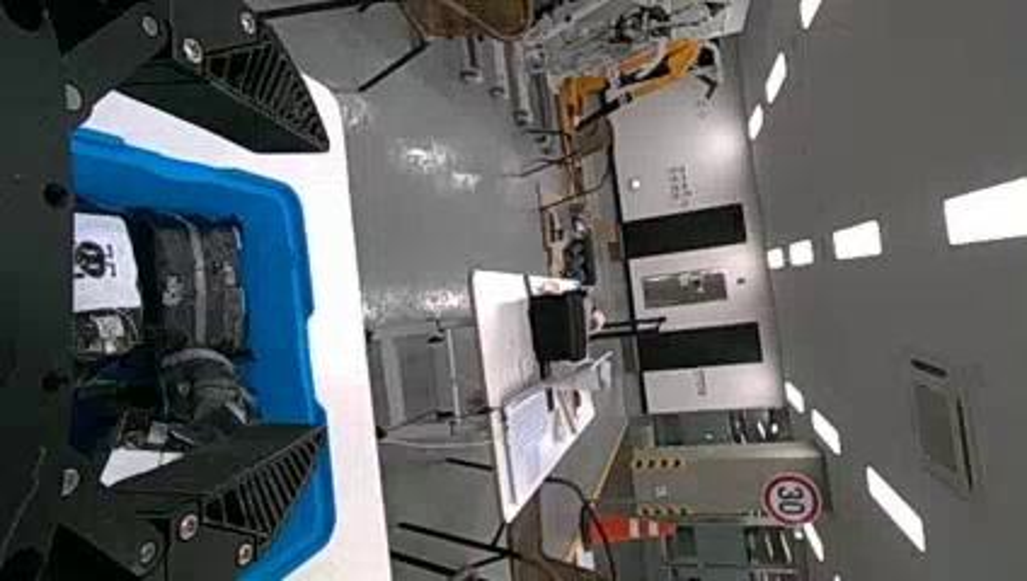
The traffic cone is at a depth of 4.6 meters.
In terms of distance to the camera, between the white label and the round sign the larger belongs to the round sign.
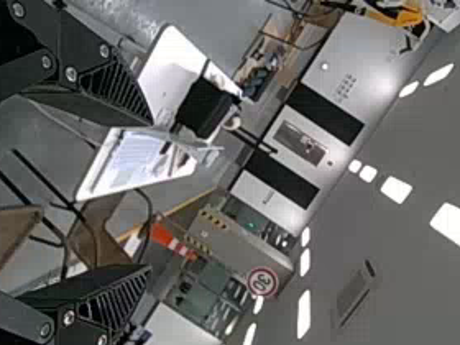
The round red-rimmed sign is at a depth of 5.0 meters.
